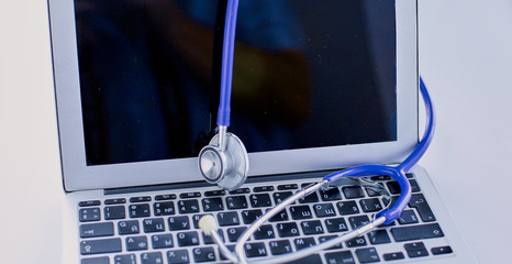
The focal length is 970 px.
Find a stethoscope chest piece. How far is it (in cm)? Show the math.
Location: (224, 162)
Edges: (218, 134), (230, 189)
Size in the image = √((230 - 218)² + (189 - 134)²) = 56 px
Physical size ≈ 4.5 cm
Distance = focal length · physical size / size in the image = 970 · 4.5 / 56 = 77.9 cm
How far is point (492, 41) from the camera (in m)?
0.972
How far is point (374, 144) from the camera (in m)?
0.827
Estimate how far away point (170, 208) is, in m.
0.777
